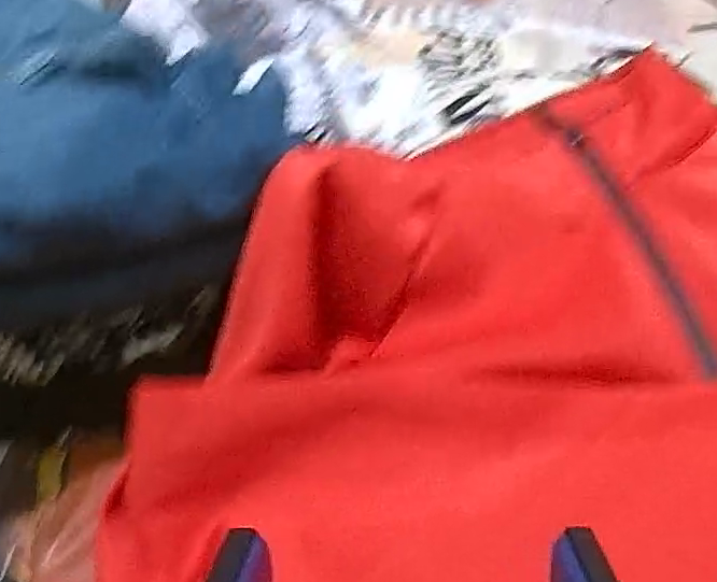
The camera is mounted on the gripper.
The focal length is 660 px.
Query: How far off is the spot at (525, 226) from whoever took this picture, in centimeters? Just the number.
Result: 30.1
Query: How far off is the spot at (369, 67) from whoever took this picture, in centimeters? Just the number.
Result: 49.5
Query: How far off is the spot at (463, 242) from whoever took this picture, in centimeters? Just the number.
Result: 29.8
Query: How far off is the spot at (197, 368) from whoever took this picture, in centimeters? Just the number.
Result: 31.4
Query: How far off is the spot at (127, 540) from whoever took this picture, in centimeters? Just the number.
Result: 26.5
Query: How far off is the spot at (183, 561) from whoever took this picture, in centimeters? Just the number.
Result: 26.1
